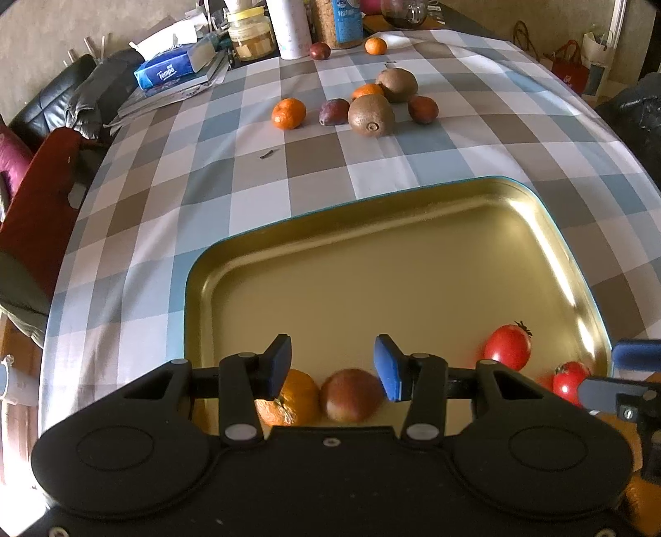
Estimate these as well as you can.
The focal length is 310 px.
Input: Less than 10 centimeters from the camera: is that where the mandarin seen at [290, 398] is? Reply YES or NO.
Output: NO
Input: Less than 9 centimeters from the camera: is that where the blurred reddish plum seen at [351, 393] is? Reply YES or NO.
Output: NO
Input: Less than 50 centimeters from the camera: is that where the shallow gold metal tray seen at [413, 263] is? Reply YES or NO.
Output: YES
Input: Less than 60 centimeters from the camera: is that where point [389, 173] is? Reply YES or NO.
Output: YES
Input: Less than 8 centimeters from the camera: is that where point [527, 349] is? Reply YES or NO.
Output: NO
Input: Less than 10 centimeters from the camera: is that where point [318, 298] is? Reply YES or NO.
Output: NO
